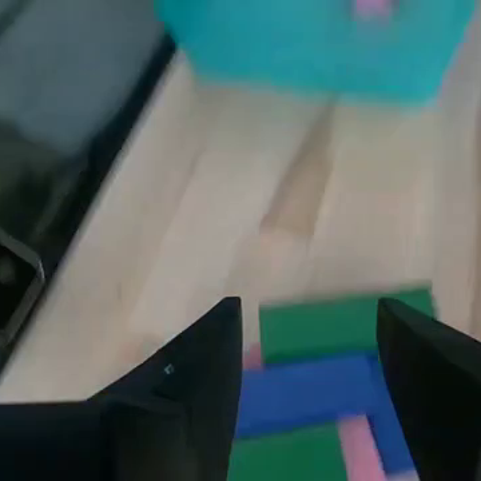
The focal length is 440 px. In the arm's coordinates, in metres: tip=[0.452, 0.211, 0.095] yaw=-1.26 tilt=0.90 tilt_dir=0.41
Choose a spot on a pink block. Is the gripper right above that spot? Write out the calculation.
Pink block: pixel (361, 454)
Spot straight below the gripper: (330, 379)
Gap right in the image: about 0.009 m
Gap up in the image: about -0.026 m
Image right, in the arm's axes = (cos(yaw), sin(yaw)) = (cos(-1.26), sin(-1.26)) = (0.306, -0.952)
Image up, in the arm's axes = (-sin(yaw), cos(yaw)) = (0.952, 0.306)
Move = gap right * image right + gap up * image up = 0.009 * (0.306, -0.952) + (-0.026) * (0.952, 0.306) = (-0.022, -0.017) m
Target = tip + move = (0.452, 0.211) + (-0.022, -0.017) = (0.430, 0.194) m
Length of the move = sqrt((-0.022)^2 + (-0.017)^2) = 0.028 m
Lined up (within 0.02 m)? 0.028 >= 0.02, so no
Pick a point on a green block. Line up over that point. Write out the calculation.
Green block: pixel (319, 328)
Spot straight below the gripper: (330, 379)
Gap right in the image: about -0.004 m
Gap up in the image: about 0.021 m
Image right, in the arm's axes = (cos(yaw), sin(yaw)) = (cos(-1.26), sin(-1.26)) = (0.306, -0.952)
Image up, in the arm's axes = (-sin(yaw), cos(yaw)) = (0.952, 0.306)
Move = gap right * image right + gap up * image up = -0.004 * (0.306, -0.952) + 0.021 * (0.952, 0.306) = (0.019, 0.010) m
Target = tip + move = (0.452, 0.211) + (0.019, 0.010) = (0.471, 0.221) m
Length of the move = sqrt(0.019^2 + 0.010^2) = 0.021 m
Already lined up (within 0.02 m)? 0.021 >= 0.02, so no
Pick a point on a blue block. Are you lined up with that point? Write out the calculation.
Blue block: pixel (299, 394)
Spot straight below the gripper: (330, 379)
Gap right in the image: about -0.012 m
Gap up in the image: about -0.006 m
Image right, in the arm's axes = (cos(yaw), sin(yaw)) = (cos(-1.26), sin(-1.26)) = (0.306, -0.952)
Image up, in the arm's axes = (-sin(yaw), cos(yaw)) = (0.952, 0.306)
Move = gap right * image right + gap up * image up = -0.012 * (0.306, -0.952) + (-0.006) * (0.952, 0.306) = (-0.009, 0.010) m
Target = tip + move = (0.452, 0.211) + (-0.009, 0.010) = (0.443, 0.221) m
Length of the move = sqrt((-0.009)^2 + 0.010^2) = 0.013 m
Lined up (within 0.02 m)? 0.013 < 0.02, so yes
